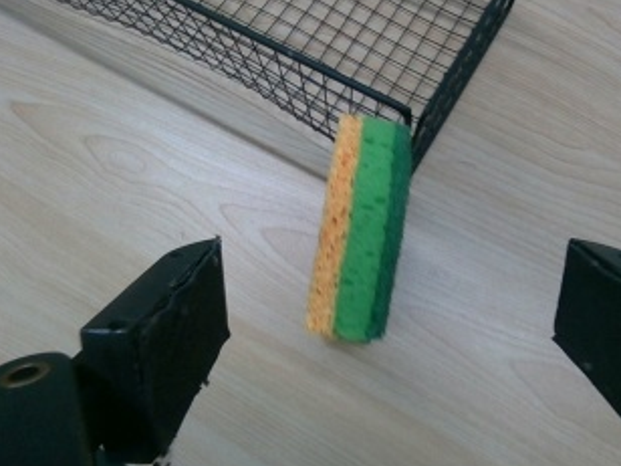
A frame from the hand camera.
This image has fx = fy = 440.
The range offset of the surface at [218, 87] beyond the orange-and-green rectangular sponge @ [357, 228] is 139 mm.
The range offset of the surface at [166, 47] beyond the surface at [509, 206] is 56 mm.
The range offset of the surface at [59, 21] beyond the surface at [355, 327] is 171 mm.
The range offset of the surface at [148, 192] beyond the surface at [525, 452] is 63 mm.
